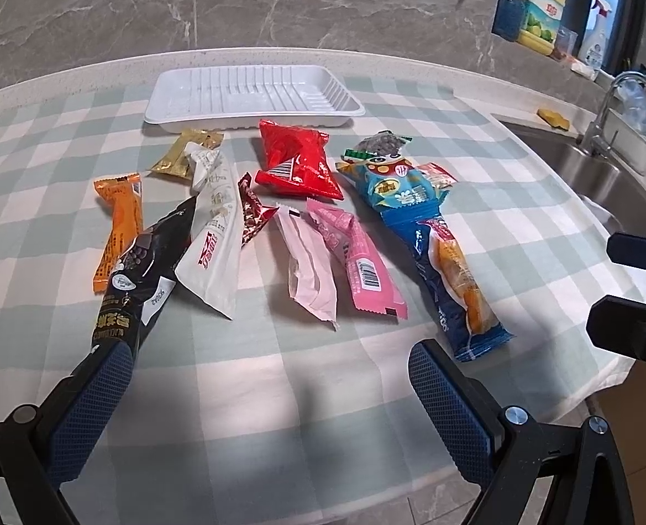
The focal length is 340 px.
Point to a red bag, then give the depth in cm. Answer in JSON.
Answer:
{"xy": [296, 159], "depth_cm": 36.2}

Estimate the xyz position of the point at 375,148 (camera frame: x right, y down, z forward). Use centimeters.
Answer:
(7.5, -15.4, 45.0)

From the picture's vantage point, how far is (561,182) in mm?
507

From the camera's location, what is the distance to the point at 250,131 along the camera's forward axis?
46.0 cm

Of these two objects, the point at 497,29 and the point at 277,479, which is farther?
the point at 497,29

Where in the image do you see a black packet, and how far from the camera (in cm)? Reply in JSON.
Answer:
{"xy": [138, 278], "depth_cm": 23.2}

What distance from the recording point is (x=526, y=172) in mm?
507

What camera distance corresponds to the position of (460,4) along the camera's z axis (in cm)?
60.8

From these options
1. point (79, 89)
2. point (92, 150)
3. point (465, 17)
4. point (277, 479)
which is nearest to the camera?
point (277, 479)

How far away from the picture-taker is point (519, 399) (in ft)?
0.818

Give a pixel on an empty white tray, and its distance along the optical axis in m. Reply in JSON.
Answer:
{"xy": [253, 98], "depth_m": 0.562}

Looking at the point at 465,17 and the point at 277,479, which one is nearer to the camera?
the point at 277,479

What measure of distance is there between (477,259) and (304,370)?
0.741 feet

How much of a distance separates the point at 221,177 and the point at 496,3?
0.886m

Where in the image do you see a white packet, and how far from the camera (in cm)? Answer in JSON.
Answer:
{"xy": [214, 245], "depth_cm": 26.0}

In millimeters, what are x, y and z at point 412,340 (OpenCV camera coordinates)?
(76, 64, 274)

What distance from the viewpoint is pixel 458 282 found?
0.283m

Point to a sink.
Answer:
[612,172]

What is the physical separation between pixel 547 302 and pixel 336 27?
0.624 m

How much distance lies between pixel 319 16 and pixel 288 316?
0.606 metres

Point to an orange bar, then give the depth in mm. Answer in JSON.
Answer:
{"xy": [120, 227], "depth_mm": 276}

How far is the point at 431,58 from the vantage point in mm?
705

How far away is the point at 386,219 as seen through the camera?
1.093 ft
